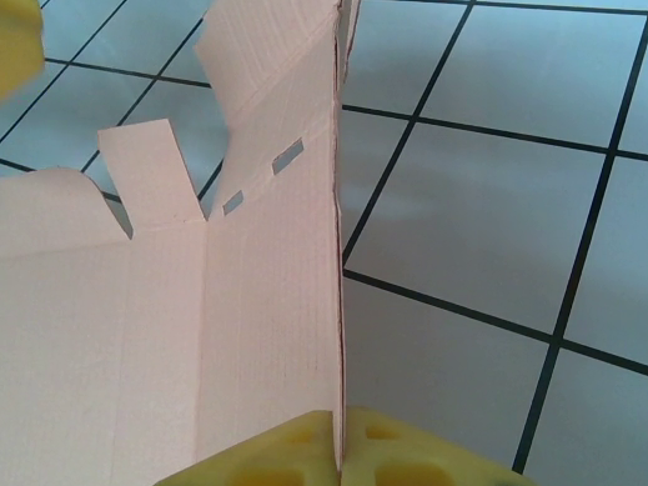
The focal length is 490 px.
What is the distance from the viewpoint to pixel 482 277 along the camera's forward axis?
21.7 cm

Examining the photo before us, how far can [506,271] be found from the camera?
0.707 feet

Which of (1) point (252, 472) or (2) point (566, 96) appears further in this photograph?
(2) point (566, 96)

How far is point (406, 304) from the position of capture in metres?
0.220

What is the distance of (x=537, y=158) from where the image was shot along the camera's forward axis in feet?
0.791

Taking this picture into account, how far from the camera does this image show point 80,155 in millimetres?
338

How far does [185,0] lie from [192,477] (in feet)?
1.383

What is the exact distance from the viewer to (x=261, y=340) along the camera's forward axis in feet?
0.428

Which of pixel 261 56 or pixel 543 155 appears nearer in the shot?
pixel 261 56

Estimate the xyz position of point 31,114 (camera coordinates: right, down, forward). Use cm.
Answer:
(-22.6, -9.9, 38.1)

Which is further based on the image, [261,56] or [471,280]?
[471,280]

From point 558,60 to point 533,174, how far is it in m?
0.079

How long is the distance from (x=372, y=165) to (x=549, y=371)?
13.4 centimetres

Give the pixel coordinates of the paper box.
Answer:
(115,325)

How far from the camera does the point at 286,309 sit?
0.122 m

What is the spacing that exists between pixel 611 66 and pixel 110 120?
31.5 cm

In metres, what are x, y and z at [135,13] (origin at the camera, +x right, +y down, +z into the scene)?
(-0.159, -0.194, 0.418)

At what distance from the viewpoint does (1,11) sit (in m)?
0.184
